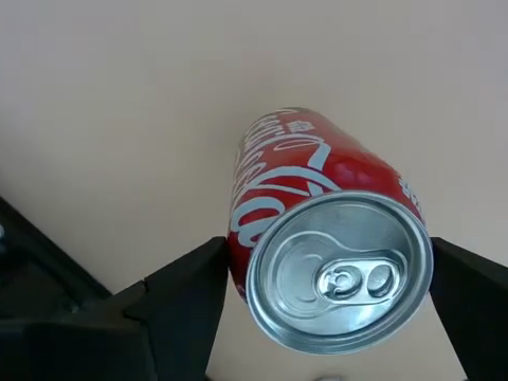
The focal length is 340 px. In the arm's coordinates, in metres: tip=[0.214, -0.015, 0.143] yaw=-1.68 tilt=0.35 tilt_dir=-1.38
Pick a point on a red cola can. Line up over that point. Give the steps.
Red cola can: pixel (330, 241)
Going straight down, the gripper lands at: (326, 253)
Offset right in the picture ≈ -0.006 m
Offset up in the picture ≈ 0.011 m
Picture right, in the arm's axes = (cos(yaw), sin(yaw)) = (cos(-1.68), sin(-1.68)) = (-0.109, -0.994)
Picture up, in the arm's axes = (-sin(yaw), cos(yaw)) = (0.994, -0.109)
Move = offset right · picture right + offset up · picture up = -0.006 · (-0.109, -0.994) + 0.011 · (0.994, -0.109) = (0.012, 0.005) m
Target = tip + move = (0.214, -0.015) + (0.012, 0.005) = (0.226, -0.010) m
Distance to move = √(0.012² + 0.005²) = 0.013 m
Lined up before the move (within 0.02 m)? 0.013 < 0.02, so yes
